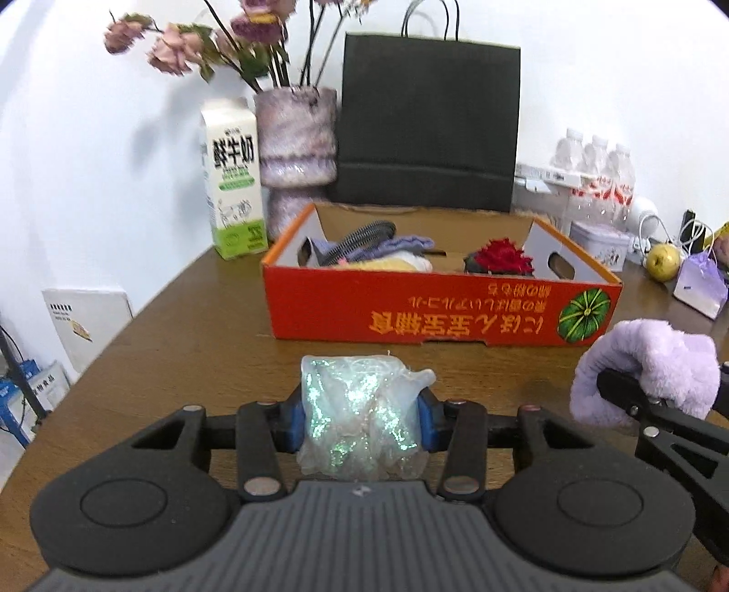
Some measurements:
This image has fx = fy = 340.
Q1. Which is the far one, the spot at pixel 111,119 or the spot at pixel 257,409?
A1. The spot at pixel 111,119.

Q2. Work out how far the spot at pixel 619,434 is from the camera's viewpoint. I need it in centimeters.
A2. 18.5 cm.

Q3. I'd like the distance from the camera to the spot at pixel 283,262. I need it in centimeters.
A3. 30.1 cm.

